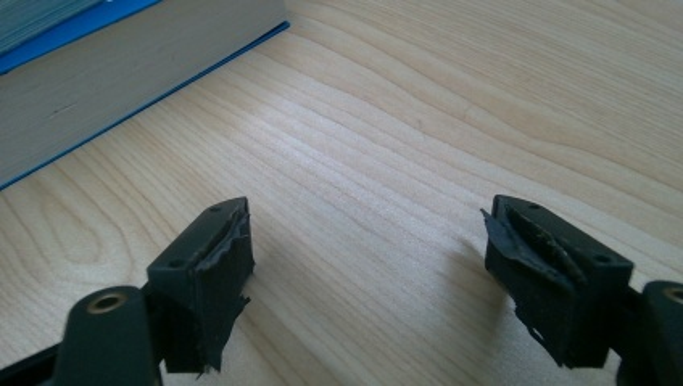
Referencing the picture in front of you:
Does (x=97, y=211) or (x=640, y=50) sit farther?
(x=640, y=50)

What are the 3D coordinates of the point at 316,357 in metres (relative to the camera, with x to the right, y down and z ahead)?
(-0.006, 0.044, 0.092)

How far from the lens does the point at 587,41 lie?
157 mm

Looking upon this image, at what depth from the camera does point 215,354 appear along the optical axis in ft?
0.216

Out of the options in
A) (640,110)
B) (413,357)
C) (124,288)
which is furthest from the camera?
(640,110)

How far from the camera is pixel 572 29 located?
0.161m

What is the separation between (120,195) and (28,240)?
2.9cm

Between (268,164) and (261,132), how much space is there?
0.015 m

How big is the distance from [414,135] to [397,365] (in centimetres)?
7.8

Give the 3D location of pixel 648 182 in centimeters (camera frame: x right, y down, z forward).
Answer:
(10.6, -0.4, 12.0)

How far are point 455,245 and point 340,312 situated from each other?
41 mm

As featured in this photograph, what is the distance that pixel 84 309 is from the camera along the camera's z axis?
5.7 centimetres

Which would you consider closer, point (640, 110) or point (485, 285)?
point (485, 285)

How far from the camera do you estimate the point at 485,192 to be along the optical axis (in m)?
0.118

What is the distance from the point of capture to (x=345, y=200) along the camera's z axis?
116mm

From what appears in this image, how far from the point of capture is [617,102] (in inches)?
5.45

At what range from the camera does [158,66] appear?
0.420 ft

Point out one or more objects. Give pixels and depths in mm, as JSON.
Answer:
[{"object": "blue-edged book", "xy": [103, 73], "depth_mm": 116}]
